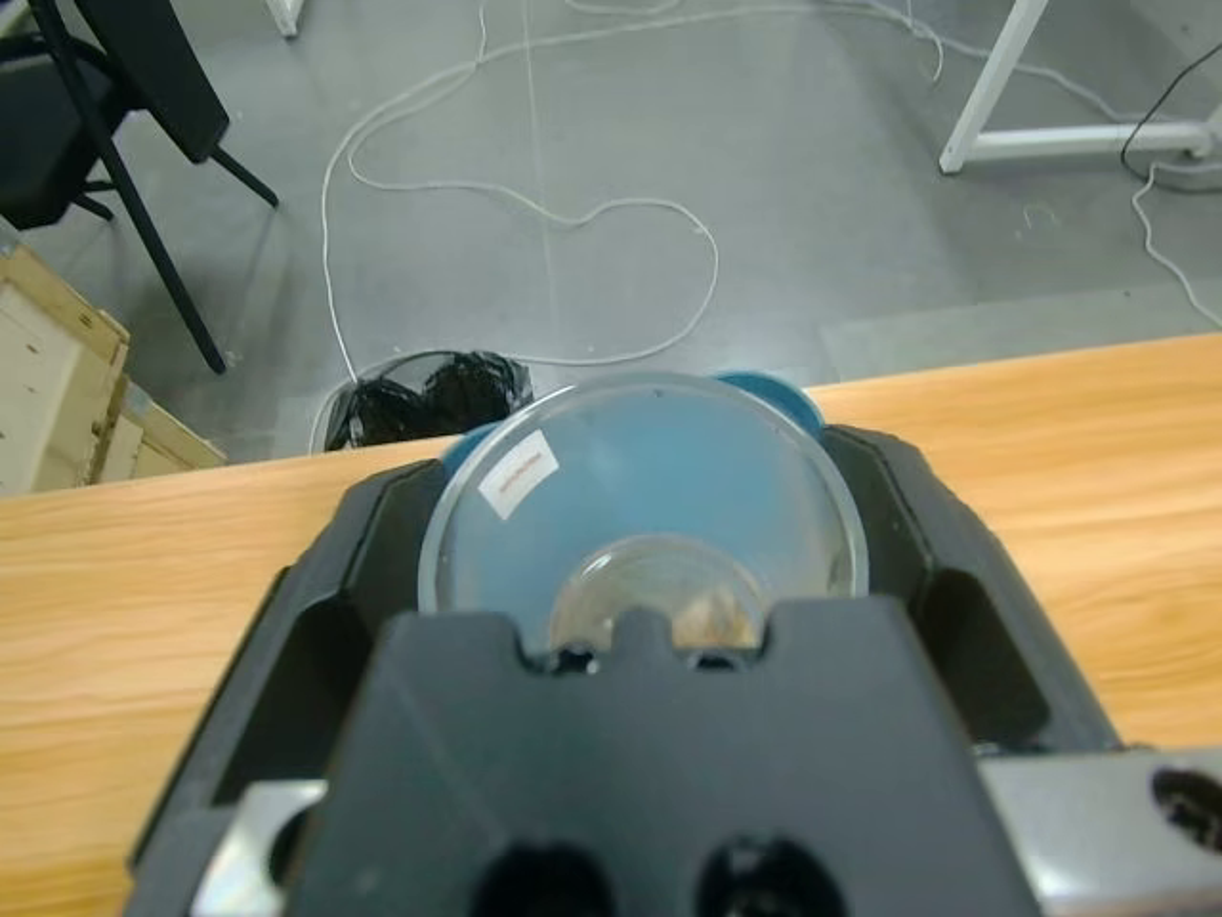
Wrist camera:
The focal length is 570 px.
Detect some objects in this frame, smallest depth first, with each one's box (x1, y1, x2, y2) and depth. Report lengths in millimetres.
- wooden crate: [0, 225, 130, 497], 726 mm
- wooden crate: [95, 376, 225, 483], 826 mm
- black chair: [0, 0, 279, 374], 938 mm
- white metal table leg: [939, 0, 1048, 174], 1276 mm
- white metal table leg: [968, 120, 1214, 162], 1412 mm

